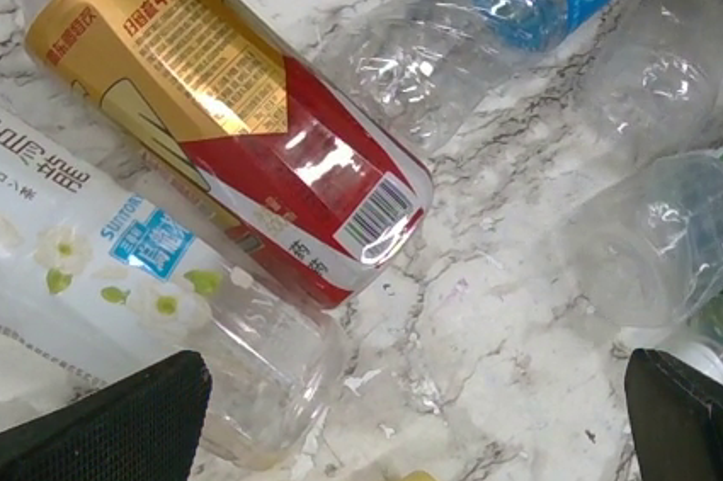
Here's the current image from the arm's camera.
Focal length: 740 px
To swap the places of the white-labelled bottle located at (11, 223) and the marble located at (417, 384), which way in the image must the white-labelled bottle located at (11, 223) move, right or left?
Right.

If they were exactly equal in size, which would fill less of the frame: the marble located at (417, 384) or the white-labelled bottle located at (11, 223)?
The marble.

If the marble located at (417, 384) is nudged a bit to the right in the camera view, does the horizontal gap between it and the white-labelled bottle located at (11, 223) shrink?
No.

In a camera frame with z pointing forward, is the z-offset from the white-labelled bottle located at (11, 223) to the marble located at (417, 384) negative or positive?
Positive.

